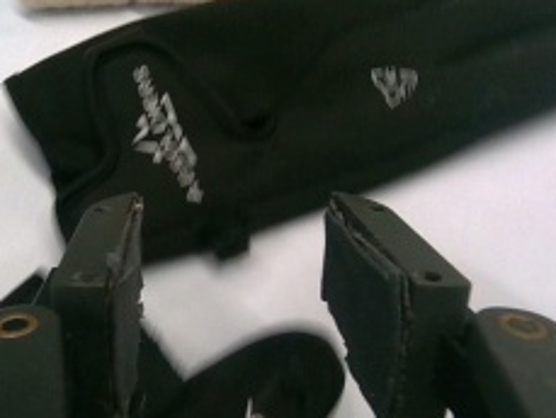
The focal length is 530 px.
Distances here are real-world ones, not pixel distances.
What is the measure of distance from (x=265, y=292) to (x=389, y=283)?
86mm

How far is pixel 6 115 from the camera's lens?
0.193m

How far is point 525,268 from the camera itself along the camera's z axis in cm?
16.8

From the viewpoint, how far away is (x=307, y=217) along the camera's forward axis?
0.573ft

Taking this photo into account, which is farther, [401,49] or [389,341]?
[401,49]

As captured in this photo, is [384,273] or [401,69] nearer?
[384,273]

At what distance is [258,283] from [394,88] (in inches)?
3.10

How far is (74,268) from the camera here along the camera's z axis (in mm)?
72

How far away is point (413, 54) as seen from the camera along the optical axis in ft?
0.617

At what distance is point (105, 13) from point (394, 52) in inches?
4.96

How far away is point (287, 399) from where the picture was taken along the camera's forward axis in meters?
0.137

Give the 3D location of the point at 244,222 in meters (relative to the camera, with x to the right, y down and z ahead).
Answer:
(-0.011, 0.004, 0.164)

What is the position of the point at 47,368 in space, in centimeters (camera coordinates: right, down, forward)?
(-2.7, 1.9, 5.8)

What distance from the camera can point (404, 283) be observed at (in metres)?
0.077

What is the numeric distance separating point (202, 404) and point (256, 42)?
0.402 feet

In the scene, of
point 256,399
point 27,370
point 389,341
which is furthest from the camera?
point 256,399

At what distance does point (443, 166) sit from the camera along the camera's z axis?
0.616 ft

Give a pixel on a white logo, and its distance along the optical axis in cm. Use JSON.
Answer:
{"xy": [396, 83], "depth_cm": 18.3}
